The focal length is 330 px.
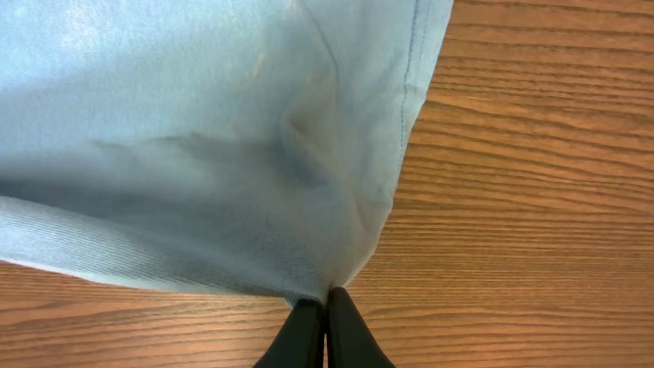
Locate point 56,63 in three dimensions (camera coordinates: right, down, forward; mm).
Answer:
(-143, -64, 176)

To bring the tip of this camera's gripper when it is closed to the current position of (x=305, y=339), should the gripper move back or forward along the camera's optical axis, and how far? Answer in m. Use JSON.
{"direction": "back", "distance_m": 0.032}

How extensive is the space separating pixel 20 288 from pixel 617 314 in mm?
472

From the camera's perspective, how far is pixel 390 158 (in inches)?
8.32

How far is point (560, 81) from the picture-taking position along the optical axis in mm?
208

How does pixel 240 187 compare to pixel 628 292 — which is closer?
pixel 240 187

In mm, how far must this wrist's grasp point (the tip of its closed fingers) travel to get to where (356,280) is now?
160

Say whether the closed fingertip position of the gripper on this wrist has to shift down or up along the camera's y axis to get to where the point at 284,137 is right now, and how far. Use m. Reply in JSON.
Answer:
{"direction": "up", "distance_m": 0.062}

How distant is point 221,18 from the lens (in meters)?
0.175

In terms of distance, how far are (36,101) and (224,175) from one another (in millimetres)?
109

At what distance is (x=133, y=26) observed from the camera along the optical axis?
17.2 cm

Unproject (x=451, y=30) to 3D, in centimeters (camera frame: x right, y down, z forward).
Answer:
(7.3, -8.8, 19.0)

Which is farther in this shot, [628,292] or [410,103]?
[628,292]

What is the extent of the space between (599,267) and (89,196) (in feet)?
1.240

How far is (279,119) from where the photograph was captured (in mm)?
195

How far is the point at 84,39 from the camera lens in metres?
0.172

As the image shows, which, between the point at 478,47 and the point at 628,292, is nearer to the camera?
the point at 478,47

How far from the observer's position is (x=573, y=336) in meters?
0.295

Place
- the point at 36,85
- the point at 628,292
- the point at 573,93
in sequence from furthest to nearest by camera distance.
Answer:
the point at 628,292 > the point at 573,93 > the point at 36,85

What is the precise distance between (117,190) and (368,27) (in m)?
0.175

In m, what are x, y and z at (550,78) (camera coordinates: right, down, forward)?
(0.142, -0.066, 0.206)

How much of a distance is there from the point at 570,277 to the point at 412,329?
137 millimetres

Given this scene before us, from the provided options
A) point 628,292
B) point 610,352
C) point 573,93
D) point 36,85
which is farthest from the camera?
point 610,352

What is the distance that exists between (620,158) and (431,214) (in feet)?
0.460

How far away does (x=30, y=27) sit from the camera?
0.553 feet

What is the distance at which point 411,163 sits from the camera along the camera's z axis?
0.218 meters

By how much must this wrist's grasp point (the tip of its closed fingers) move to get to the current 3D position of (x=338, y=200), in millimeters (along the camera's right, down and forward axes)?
(9, -24, 111)
